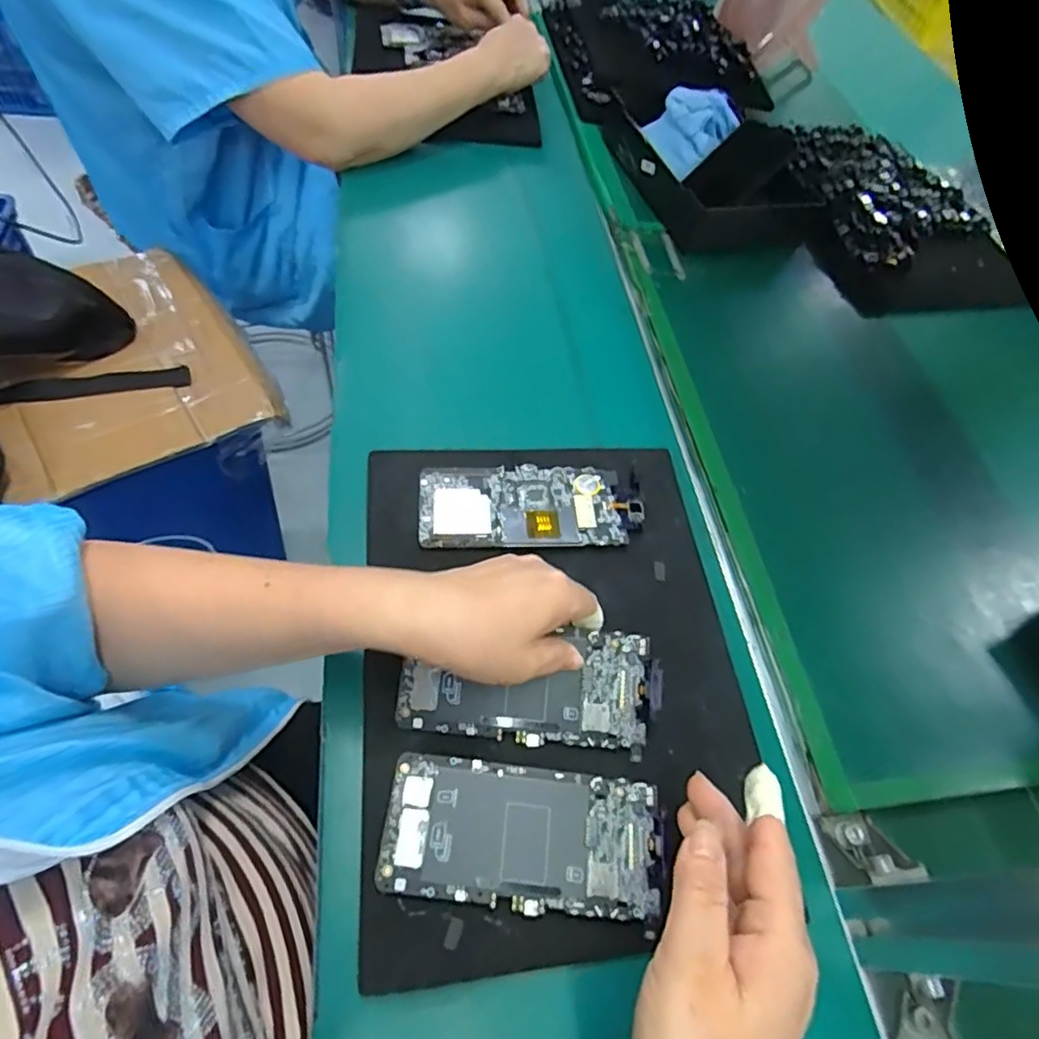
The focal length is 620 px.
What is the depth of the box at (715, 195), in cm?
74.5
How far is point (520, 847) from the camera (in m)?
0.357
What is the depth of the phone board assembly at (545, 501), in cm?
49.0
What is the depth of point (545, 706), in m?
0.389
